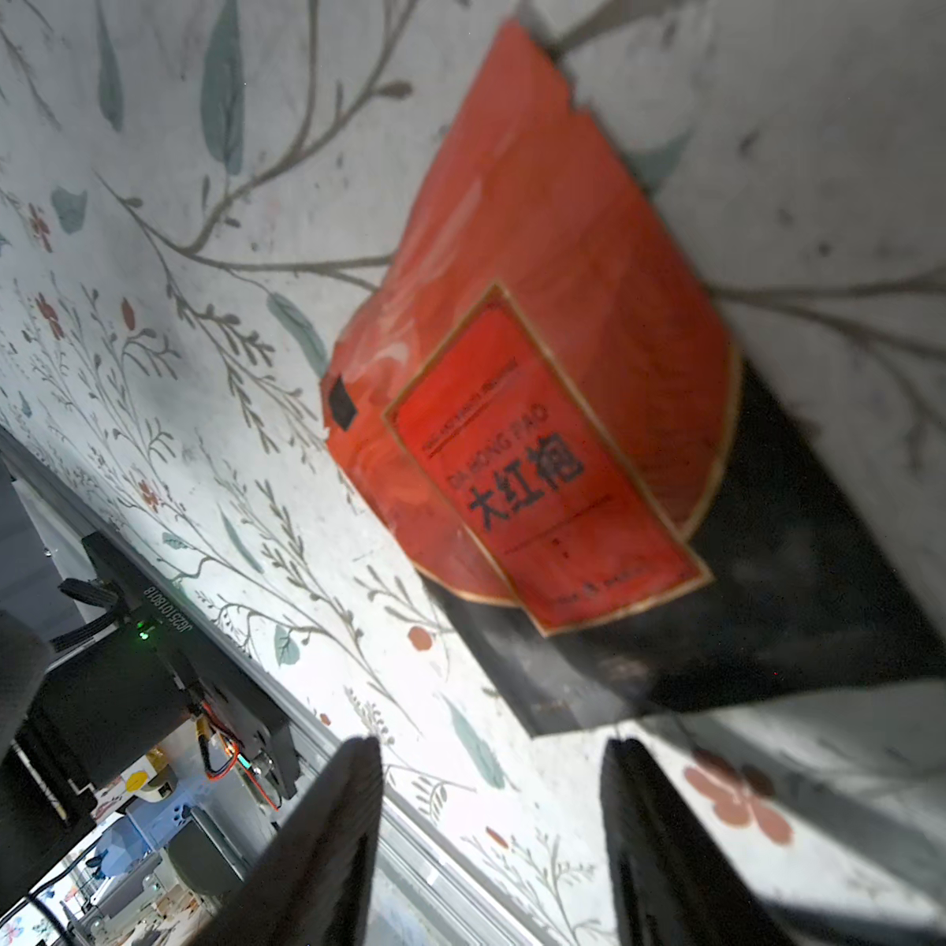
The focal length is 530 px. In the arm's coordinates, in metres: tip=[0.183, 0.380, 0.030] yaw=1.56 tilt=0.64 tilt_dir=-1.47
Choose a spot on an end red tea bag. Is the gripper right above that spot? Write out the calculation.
End red tea bag: pixel (632, 537)
Spot straight below the gripper: (562, 680)
Offset right in the picture ≈ 0.011 m
Offset up in the picture ≈ 0.041 m
Picture right, in the arm's axes = (cos(yaw), sin(yaw)) = (cos(1.56), sin(1.56)) = (0.011, 1.000)
Picture up, in the arm's axes = (-sin(yaw), cos(yaw)) = (-1.000, 0.011)
Move = offset right × picture right + offset up × picture up = 0.011 × (0.011, 1.000) + 0.041 × (-1.000, 0.011) = (-0.041, 0.011) m
Target = tip + move = (0.183, 0.380) + (-0.041, 0.011) = (0.142, 0.391) m
Length of the move = √((-0.041)² + 0.011²) = 0.042 m
Lined up (within 0.02 m)? 0.042 ≥ 0.02, so no
